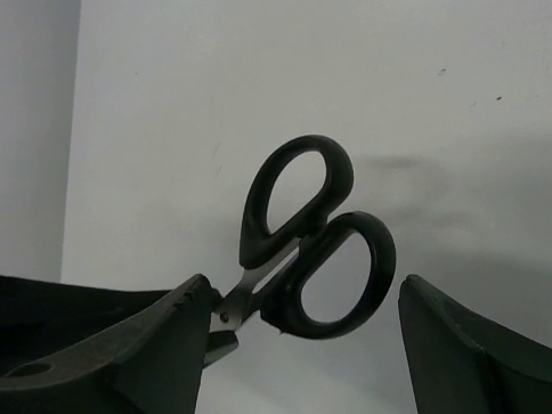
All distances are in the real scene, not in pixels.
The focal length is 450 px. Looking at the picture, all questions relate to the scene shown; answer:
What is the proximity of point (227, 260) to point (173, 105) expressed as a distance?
0.15 metres

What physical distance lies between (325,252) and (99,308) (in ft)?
0.25

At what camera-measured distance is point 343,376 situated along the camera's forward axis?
0.23 meters

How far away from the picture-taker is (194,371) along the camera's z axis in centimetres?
12.7

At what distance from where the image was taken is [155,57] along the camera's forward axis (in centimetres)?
41.5

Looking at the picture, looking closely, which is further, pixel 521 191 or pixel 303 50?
pixel 303 50

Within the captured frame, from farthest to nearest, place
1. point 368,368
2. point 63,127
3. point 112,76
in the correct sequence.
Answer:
point 63,127
point 112,76
point 368,368

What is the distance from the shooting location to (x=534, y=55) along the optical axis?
6.43 inches

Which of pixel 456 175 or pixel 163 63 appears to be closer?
pixel 456 175

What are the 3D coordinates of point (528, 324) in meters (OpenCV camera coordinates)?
(0.095, 0.044, 0.159)

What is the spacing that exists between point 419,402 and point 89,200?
1.571 ft

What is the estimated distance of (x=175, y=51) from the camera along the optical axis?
386mm

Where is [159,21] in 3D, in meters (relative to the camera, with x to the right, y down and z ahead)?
(-0.104, -0.167, 0.413)

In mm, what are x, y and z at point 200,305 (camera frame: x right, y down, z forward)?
(-22, 29, 133)

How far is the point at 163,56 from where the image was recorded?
40.3cm

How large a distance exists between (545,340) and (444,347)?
0.08 m

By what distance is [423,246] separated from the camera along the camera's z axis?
0.642ft

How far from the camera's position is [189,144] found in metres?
0.36

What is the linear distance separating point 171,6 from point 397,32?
0.25 metres

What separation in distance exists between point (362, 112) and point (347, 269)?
0.266 ft

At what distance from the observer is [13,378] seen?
0.07 meters

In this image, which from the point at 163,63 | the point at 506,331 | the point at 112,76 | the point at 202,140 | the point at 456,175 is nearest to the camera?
the point at 506,331

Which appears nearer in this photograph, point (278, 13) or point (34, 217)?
point (278, 13)
